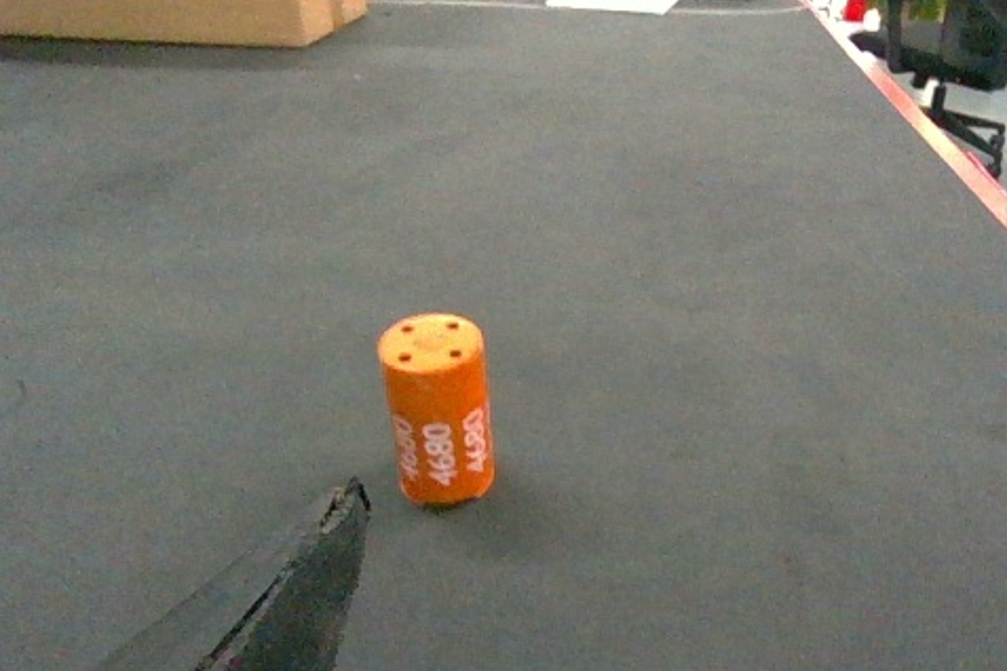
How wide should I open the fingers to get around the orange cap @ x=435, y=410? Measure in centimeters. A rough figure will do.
4 cm.
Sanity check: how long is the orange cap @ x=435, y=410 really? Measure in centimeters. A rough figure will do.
9 cm.
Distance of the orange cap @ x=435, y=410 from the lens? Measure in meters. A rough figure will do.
0.36 m.
